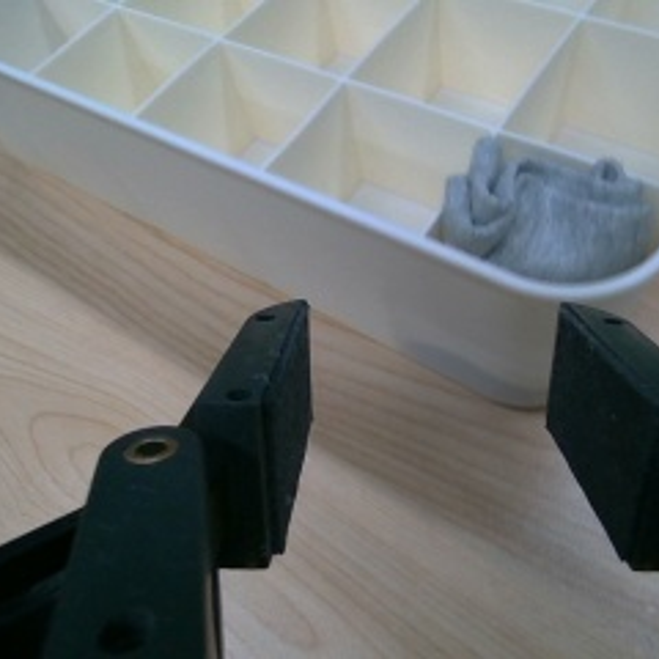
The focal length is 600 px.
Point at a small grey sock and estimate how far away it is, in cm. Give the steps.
Pixel: (550, 218)
Edges: (446, 196), (649, 234)
Apparent span = sqrt((649 - 446)^2 + (234 - 196)^2) = 207 px
Physical span ≈ 5.7 cm
Depth = focal length * physical span / apparent span = 600 * 5.7 / 207 = 16.5 cm
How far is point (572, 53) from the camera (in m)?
0.211
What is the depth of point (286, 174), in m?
0.195
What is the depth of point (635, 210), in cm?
16.5
